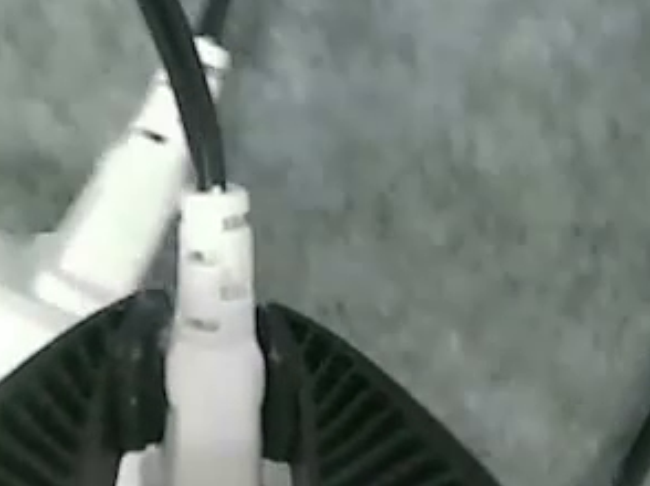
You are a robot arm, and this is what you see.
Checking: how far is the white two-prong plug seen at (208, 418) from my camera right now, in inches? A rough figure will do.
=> 5 in, roughly.
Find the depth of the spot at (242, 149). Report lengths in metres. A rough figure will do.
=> Roughly 0.13 m.
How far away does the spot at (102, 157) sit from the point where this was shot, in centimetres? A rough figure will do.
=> The depth is 13 cm.
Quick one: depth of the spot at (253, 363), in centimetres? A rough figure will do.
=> It's 12 cm away.
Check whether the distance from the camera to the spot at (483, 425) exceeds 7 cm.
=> Yes
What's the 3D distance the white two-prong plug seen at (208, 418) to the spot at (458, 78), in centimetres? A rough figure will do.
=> 6 cm
